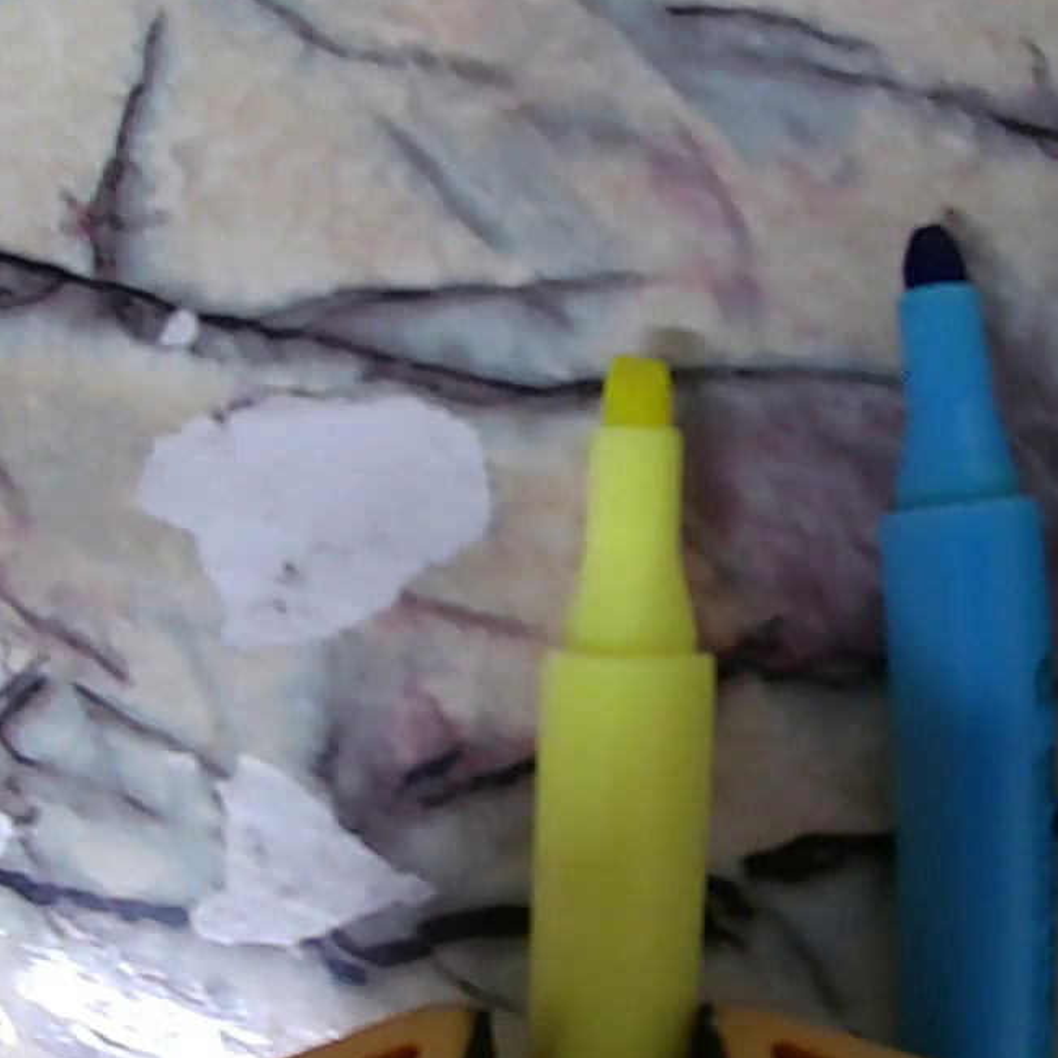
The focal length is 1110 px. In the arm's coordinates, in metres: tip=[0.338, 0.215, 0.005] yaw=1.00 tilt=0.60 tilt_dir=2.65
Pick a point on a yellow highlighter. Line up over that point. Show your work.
Yellow highlighter: pixel (623, 720)
Spot straight below the gripper: (625, 966)
Error right in the picture ~ 0.001 m
Error up in the picture ~ 0.024 m
Picture right, in the arm's axes = (cos(yaw), sin(yaw)) = (cos(1.00), sin(1.00)) = (0.540, 0.841)
Picture up, in the arm's axes = (-sin(yaw), cos(yaw)) = (-0.841, 0.540)
Move = error right * picture right + error up * picture up = 0.001 * (0.540, 0.841) + 0.024 * (-0.841, 0.540) = (-0.020, 0.014) m
Goal = tip + move = (0.338, 0.215) + (-0.020, 0.014) = (0.318, 0.229) m
Distance to move = sqrt((-0.020)**2 + 0.014**2) = 0.024 m
Lined up before the move (within 0.02 m)? 0.024 >= 0.02, so no
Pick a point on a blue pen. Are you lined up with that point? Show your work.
Blue pen: pixel (967, 636)
Spot straight below the gripper: (625, 966)
Error right in the picture ~ 0.030 m
Error up in the picture ~ 0.030 m
Picture right, in the arm's axes = (cos(yaw), sin(yaw)) = (cos(1.00), sin(1.00)) = (0.540, 0.841)
Picture up, in the arm's axes = (-sin(yaw), cos(yaw)) = (-0.841, 0.540)
Move = error right * picture right + error up * picture up = 0.030 * (0.540, 0.841) + 0.030 * (-0.841, 0.540) = (-0.009, 0.041) m
Goal = tip + move = (0.338, 0.215) + (-0.009, 0.041) = (0.329, 0.256) m
Distance to move = sqrt((-0.009)**2 + 0.041**2) = 0.042 m
Lined up (within 0.02 m)? 0.042 >= 0.02, so no
